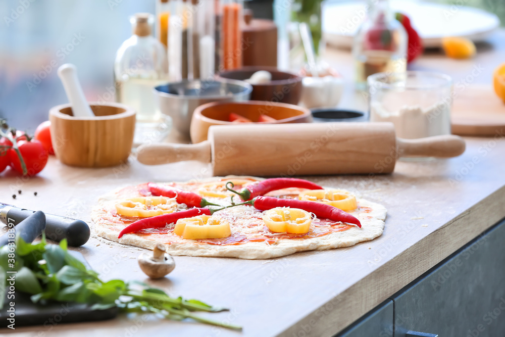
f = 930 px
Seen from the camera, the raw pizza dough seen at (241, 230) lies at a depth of 98.2 cm.
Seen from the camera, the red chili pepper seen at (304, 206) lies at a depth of 101.8 cm.
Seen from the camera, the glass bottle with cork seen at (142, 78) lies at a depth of 141.1 cm.
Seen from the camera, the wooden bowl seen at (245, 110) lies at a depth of 132.1 cm.
